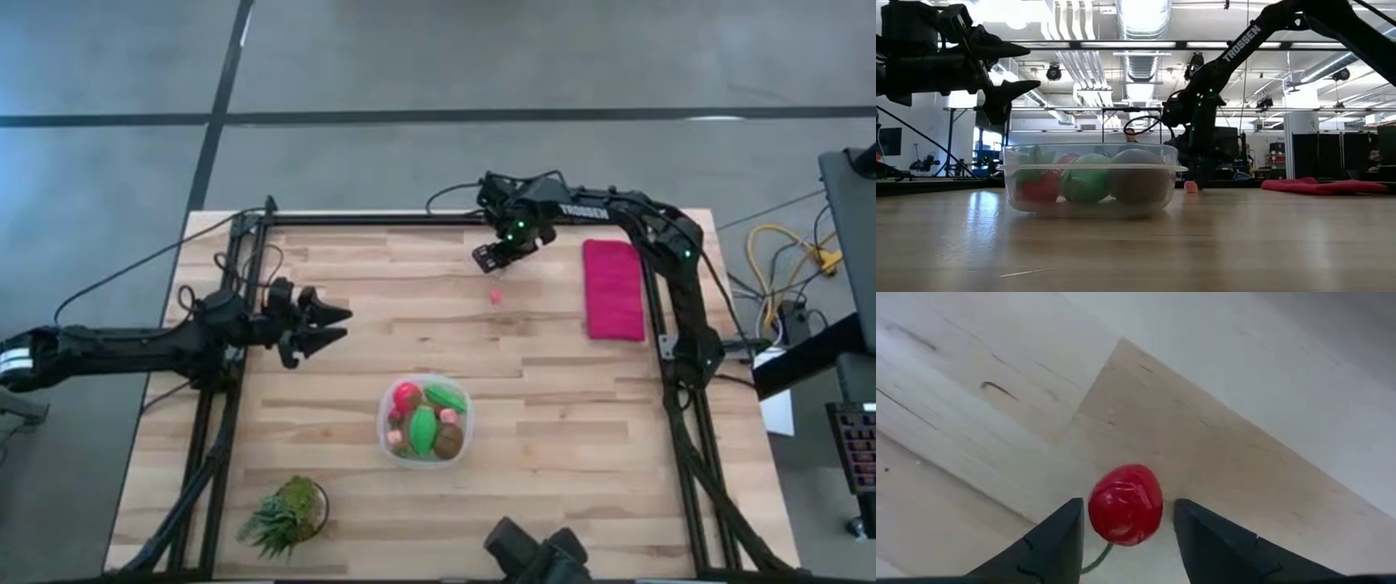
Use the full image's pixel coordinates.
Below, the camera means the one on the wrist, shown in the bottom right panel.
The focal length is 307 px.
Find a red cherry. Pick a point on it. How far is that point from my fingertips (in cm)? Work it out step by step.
Where the fingertips would meet: pixel (1138, 511), depth: about 10.9 cm
Red cherry: pixel (1125, 507), depth: about 9.1 cm
Forward = object depth - fingertip depth = 9.1 - 10.9 = -1.8 cm
Right of the fingertips: about -0.6 cm
Down from the fingertips: about -0.4 cm
Straight-line distance = sqrt(forward^2 + right^2 + down^2) = sqrt((-1.8)^2 + (-0.6)^2 + (-0.4)^2) = 1.9 cm
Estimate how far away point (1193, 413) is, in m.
0.102
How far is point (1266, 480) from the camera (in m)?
0.105
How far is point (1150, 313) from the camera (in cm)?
9.5
